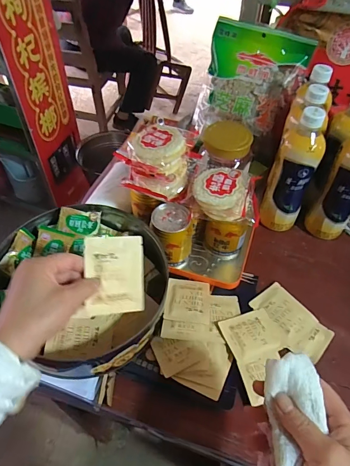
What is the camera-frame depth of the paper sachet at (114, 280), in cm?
35.6
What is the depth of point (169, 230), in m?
0.481
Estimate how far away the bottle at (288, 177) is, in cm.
51.6
